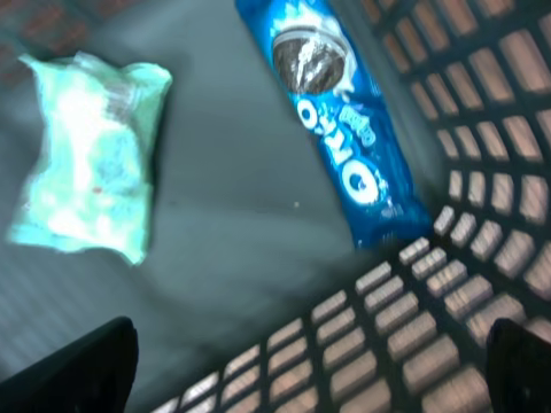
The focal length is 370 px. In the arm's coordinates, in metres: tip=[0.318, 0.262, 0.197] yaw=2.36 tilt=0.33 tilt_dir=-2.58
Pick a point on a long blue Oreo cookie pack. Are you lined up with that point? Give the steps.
Long blue Oreo cookie pack: at (339, 115)
Spot straight below the gripper: (286, 220)
Error right in the picture ≈ 0.032 m
Error up in the picture ≈ 0.073 m
Picture right, in the arm's axes = (cos(yaw), sin(yaw)) = (cos(2.36), sin(2.36)) = (-0.710, 0.704)
Picture up, in the arm's axes = (-sin(yaw), cos(yaw)) = (-0.704, -0.710)
Move = error right × picture right + error up × picture up = 0.032 × (-0.710, 0.704) + 0.073 × (-0.704, -0.710) = (-0.074, -0.029) m
New position = tip + move = (0.318, 0.262) + (-0.074, -0.029) = (0.244, 0.233) m
Distance to move = √((-0.074)² + (-0.029)²) = 0.079 m
Lined up (within 0.02 m)? 0.079 ≥ 0.02, so no
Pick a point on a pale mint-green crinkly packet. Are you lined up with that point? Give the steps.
Pale mint-green crinkly packet: at (94, 155)
Spot straight below the gripper: (286, 220)
Error right in the picture ≈ -0.116 m
Error up in the picture ≈ 0.046 m
Picture right, in the arm's axes = (cos(yaw), sin(yaw)) = (cos(2.36), sin(2.36)) = (-0.710, 0.704)
Picture up, in the arm's axes = (-sin(yaw), cos(yaw)) = (-0.704, -0.710)
Move = error right × picture right + error up × picture up = -0.116 × (-0.710, 0.704) + 0.046 × (-0.704, -0.710) = (0.050, -0.114) m
New position = tip + move = (0.318, 0.262) + (0.050, -0.114) = (0.368, 0.148) m
Distance to move = √(0.050² + (-0.114)²) = 0.124 m
Lined up (within 0.02 m)? 0.124 ≥ 0.02, so no
